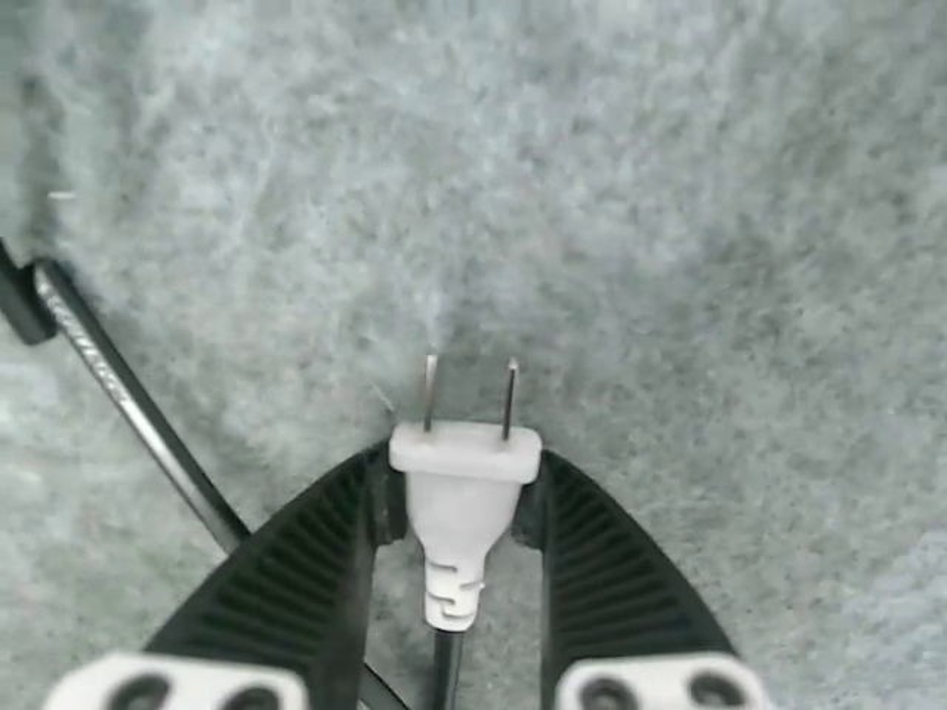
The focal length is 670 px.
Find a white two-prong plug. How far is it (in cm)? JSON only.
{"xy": [468, 469], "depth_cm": 11.7}
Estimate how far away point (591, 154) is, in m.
0.11
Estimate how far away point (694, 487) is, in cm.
13.5
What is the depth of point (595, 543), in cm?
10.0
